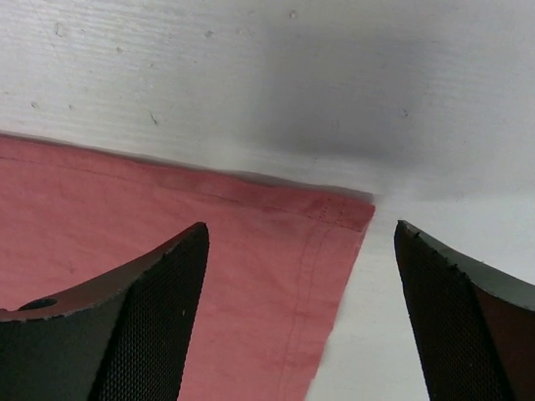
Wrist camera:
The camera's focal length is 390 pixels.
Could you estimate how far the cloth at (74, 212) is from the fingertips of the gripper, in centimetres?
10.6 cm
